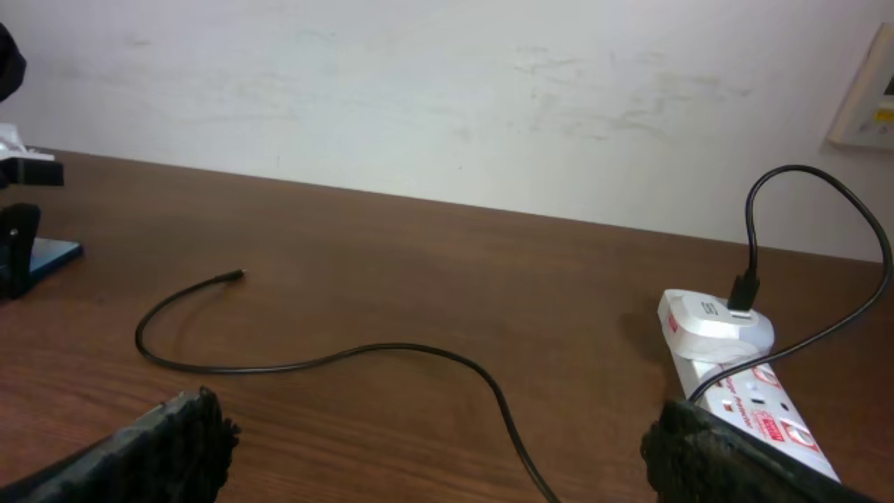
Input: Estimate the distance between the camera and the white adapter @ (718, 337).
Output: 32.6 centimeters
Input: How far does the white adapter @ (718, 337) sit to either side of the jaws?
Output: right by 19.8 centimeters
